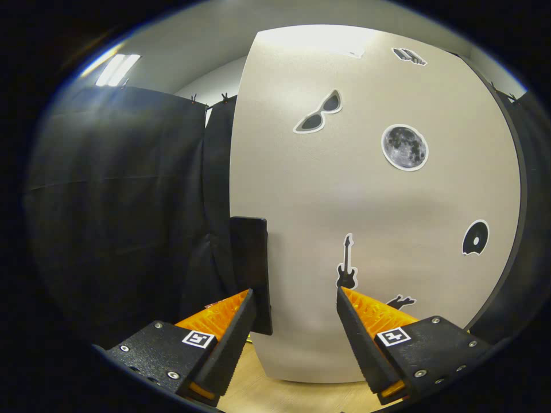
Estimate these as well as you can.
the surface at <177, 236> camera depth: 33.9 inches
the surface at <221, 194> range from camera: 39.6 inches
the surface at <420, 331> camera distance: 2.0 inches
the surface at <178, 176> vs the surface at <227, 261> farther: the surface at <227, 261>
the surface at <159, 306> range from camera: 27.8 inches
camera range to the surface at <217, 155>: 39.1 inches
